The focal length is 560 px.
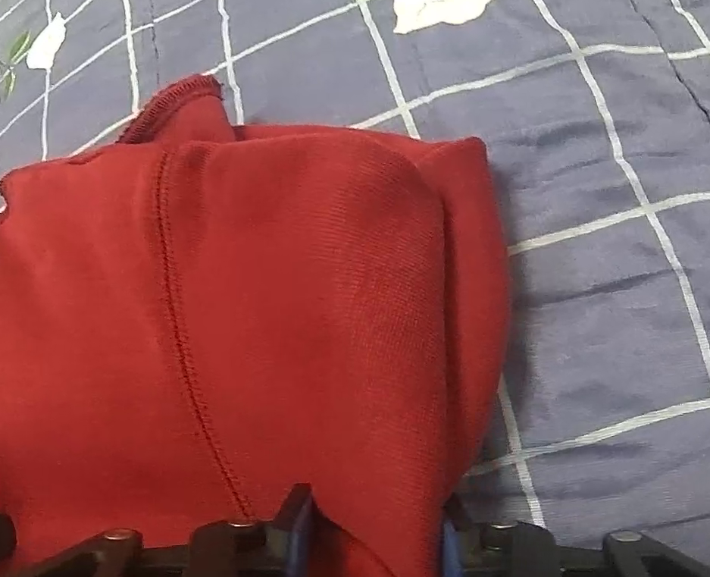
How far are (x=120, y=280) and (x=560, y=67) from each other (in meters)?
0.180

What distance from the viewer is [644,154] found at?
17.8 centimetres

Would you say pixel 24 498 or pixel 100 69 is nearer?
pixel 24 498

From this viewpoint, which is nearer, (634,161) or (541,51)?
(634,161)

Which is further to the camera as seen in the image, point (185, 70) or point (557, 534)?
point (185, 70)

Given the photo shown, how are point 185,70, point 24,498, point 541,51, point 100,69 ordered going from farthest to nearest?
point 100,69
point 185,70
point 541,51
point 24,498

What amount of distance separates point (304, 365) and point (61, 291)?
0.376 feet

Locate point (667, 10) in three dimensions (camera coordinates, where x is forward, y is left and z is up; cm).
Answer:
(18.7, -12.5, 11.9)

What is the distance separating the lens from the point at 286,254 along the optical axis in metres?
0.165

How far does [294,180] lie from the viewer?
0.549 ft

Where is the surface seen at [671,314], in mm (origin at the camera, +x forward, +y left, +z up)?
(162, -102, -6)

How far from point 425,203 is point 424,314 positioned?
3.5 centimetres

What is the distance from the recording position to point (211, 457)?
155 millimetres

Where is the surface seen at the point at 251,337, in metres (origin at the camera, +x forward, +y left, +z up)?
(0.165, 0.031, -0.014)

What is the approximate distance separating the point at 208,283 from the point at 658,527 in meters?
0.161

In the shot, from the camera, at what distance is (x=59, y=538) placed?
0.158 metres

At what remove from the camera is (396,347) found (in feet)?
0.454

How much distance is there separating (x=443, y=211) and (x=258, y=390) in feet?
0.248

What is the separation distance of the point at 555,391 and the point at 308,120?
0.144m

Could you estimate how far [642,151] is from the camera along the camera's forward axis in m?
0.178

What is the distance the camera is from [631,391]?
0.526 ft

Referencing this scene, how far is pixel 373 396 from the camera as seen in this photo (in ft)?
0.440

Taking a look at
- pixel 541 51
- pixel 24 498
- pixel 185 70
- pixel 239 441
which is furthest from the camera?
pixel 185 70
